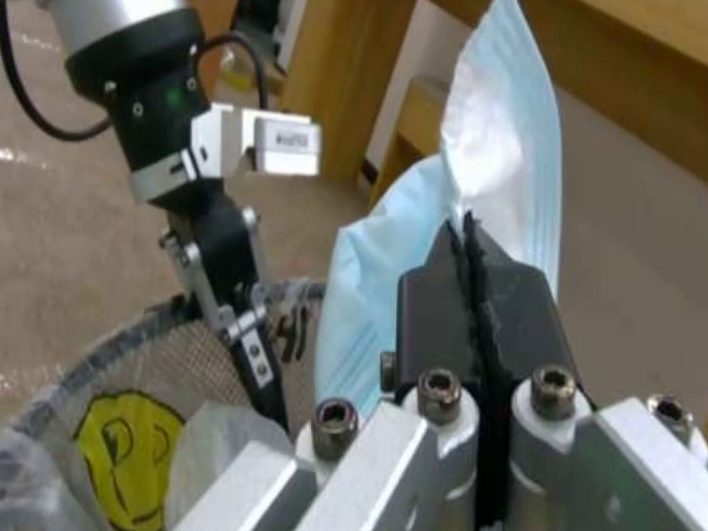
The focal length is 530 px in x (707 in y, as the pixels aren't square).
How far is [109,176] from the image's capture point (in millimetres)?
1293

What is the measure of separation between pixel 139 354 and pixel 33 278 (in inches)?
31.02

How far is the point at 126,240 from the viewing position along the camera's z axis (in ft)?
3.729

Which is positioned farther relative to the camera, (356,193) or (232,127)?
(356,193)

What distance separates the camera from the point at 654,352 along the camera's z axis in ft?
4.158

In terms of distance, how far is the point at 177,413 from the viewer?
0.310 m

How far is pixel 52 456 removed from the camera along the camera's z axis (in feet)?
0.792

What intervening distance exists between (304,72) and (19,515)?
1.578 meters

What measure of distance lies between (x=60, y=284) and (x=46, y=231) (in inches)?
5.23

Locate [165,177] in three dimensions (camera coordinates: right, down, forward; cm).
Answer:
(-9.1, -3.3, 26.8)

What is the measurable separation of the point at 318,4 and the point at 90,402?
1.489m

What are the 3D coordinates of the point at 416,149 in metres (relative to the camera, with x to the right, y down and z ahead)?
(0.201, -0.273, 1.611)

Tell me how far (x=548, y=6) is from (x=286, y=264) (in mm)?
844

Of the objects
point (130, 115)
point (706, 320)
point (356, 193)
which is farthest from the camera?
point (356, 193)

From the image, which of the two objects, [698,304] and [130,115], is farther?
[698,304]

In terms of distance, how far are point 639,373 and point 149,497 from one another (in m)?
1.325

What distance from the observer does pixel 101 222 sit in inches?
45.32

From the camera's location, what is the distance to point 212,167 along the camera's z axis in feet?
0.879

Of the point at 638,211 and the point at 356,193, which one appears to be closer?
the point at 638,211

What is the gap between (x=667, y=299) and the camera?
1.250 meters

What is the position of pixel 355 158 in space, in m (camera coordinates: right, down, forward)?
(0.014, -0.304, 1.959)

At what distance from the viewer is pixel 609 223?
138.2cm

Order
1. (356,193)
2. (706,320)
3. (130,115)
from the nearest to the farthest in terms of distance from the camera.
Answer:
(130,115), (706,320), (356,193)
